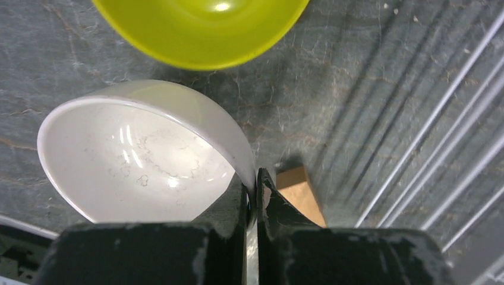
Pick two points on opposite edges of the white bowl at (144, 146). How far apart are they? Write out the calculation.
Actual size ≈ 10.3 cm
Edge pixels: (39, 154), (250, 147)
Apparent size = √((250 − 39)² + (154 − 147)²) = 211 px
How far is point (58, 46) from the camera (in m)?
0.181
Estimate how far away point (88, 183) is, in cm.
14.7
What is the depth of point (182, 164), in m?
0.170
